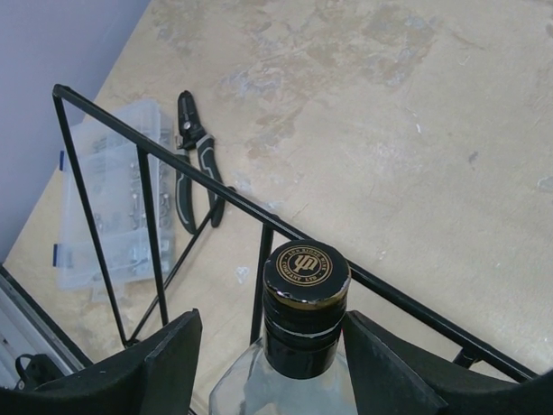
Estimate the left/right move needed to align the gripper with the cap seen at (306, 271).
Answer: Something like 0.5 in to the right.
